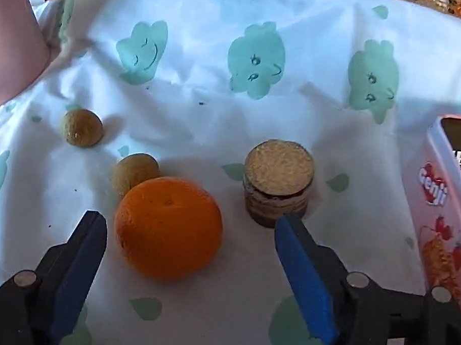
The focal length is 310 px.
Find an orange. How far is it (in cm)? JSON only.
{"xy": [169, 226], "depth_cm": 11.6}
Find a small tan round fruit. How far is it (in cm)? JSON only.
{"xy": [133, 173], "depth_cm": 15.1}
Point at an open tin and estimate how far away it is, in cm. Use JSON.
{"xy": [438, 192], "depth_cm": 11.3}
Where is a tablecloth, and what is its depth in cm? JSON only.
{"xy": [211, 31], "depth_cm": 23.7}
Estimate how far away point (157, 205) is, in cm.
12.2
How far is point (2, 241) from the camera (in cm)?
14.3
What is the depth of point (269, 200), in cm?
13.0
